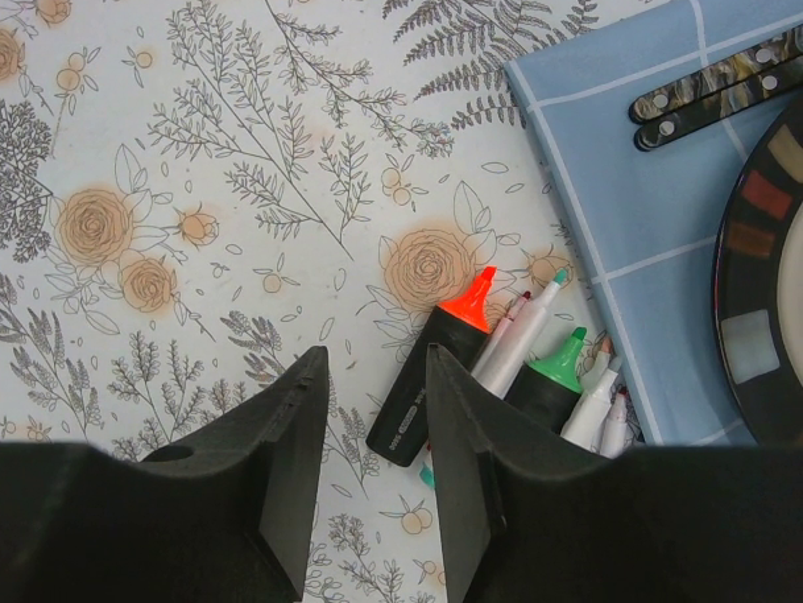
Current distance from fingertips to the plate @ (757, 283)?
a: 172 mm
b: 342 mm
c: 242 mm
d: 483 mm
a
